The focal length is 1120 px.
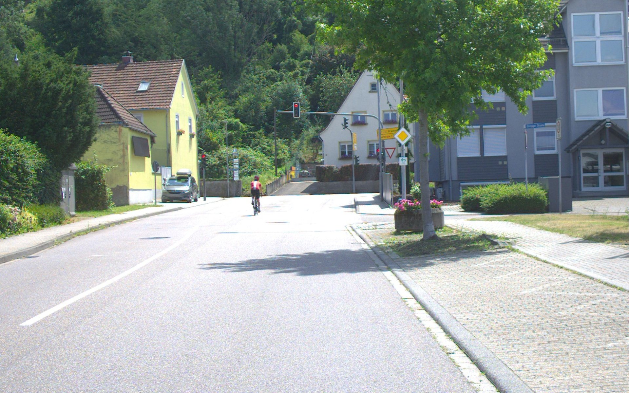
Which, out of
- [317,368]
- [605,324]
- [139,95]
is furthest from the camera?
[139,95]

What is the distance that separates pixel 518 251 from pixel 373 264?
2.51 m

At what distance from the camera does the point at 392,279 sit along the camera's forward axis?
1665cm

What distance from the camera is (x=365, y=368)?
8.92 m

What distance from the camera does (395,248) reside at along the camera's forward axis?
73.8 ft

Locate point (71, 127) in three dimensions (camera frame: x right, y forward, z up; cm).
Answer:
(-868, 4046, 233)

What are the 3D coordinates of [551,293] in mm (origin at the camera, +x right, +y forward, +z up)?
(2826, 13288, -1184)

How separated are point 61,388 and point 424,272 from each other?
32.1 feet

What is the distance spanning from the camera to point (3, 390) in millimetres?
8029

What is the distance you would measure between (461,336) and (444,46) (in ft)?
38.1

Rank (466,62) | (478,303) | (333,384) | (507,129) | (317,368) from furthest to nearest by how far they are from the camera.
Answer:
(507,129) > (466,62) > (478,303) > (317,368) > (333,384)

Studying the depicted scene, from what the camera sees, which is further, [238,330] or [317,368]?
[238,330]

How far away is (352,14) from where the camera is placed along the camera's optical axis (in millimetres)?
20790

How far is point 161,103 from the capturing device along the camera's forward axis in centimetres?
7473

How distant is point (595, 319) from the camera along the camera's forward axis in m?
10.8

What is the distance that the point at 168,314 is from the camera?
1252 cm

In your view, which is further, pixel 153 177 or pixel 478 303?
pixel 153 177

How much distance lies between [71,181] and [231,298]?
2938cm

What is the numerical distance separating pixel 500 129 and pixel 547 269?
3996cm

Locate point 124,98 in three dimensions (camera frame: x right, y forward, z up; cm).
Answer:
(-1130, 6742, 561)

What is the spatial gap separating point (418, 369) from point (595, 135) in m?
45.9

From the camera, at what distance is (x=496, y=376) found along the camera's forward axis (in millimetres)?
8578

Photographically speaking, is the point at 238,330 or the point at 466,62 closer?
the point at 238,330
